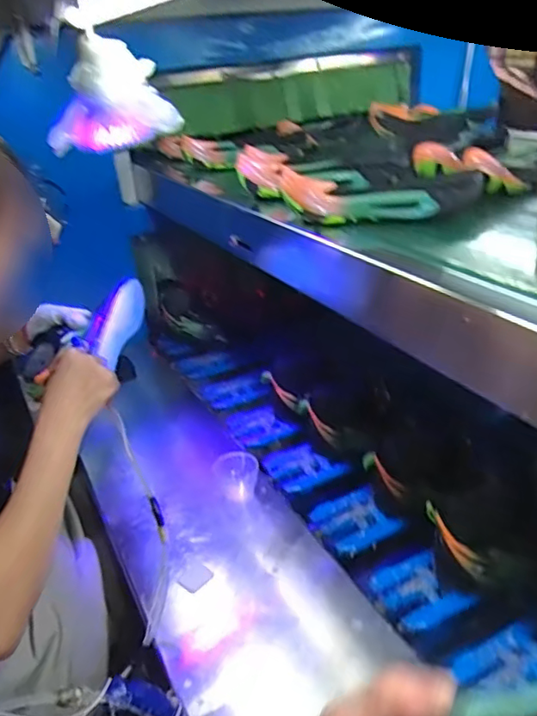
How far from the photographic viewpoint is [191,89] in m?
1.225

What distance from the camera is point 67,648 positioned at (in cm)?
77.0

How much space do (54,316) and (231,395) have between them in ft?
1.305

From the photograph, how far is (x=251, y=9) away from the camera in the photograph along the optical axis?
3.769 feet

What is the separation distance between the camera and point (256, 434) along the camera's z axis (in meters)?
1.033

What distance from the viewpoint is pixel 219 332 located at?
1.317 meters

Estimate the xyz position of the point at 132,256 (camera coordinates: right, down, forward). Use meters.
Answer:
(-0.302, -0.226, 1.277)

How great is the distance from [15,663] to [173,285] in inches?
32.12

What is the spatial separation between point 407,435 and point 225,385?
411mm

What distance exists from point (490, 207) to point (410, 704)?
0.667 m

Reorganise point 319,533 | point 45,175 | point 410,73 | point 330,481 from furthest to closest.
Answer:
1. point 410,73
2. point 45,175
3. point 330,481
4. point 319,533

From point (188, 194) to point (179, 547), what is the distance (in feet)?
2.472

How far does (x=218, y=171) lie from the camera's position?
3.487 feet

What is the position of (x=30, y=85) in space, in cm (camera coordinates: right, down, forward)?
(-42.6, -48.8, 102.7)

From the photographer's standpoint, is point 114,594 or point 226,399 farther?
point 226,399

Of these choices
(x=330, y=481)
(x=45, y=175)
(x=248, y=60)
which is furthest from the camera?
(x=248, y=60)

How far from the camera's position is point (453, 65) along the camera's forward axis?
1491 mm

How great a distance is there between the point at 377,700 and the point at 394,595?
0.479 m

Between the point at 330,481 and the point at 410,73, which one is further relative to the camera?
the point at 410,73

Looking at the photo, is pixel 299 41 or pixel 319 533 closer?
pixel 319 533

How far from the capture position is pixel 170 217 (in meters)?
1.275

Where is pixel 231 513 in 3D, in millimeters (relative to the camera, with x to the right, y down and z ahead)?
(-55, 230, 847)

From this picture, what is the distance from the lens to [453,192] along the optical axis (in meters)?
0.682
